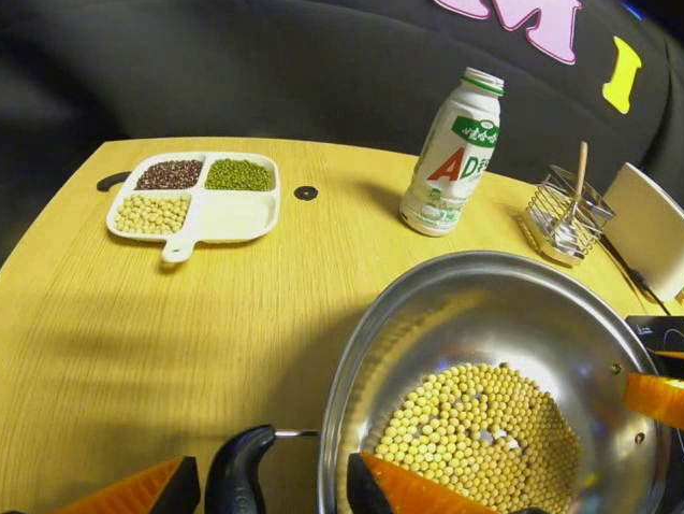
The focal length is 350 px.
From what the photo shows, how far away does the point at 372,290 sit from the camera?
0.909ft

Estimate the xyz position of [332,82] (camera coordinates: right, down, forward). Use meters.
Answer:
(0.001, -0.310, 0.476)

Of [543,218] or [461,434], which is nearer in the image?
[461,434]

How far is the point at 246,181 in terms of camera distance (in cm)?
33.6

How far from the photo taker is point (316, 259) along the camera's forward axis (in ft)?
0.958

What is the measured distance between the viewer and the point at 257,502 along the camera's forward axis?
0.277ft

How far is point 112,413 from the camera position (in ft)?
0.480

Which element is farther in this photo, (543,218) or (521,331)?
(543,218)

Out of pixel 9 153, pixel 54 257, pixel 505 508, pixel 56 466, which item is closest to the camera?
pixel 56 466

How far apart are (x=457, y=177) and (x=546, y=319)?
162 mm

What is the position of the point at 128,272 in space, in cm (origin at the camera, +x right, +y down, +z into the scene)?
(-16.5, 0.9, 23.1)

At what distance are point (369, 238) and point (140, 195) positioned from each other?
22.6cm

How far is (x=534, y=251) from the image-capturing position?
1.305ft

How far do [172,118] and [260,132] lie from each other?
0.139 meters

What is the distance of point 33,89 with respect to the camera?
0.291m

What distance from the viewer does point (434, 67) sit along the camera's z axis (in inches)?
19.73

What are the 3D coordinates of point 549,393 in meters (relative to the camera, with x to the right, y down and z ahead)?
(0.182, 0.115, 0.230)

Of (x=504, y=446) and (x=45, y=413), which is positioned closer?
(x=45, y=413)

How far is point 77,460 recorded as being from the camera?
0.116 metres

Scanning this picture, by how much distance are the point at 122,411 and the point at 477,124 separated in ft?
1.192

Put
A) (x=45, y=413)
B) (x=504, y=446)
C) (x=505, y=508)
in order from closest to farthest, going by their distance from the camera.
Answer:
(x=45, y=413), (x=505, y=508), (x=504, y=446)

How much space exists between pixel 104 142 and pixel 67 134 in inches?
2.62

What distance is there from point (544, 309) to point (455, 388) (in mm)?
98
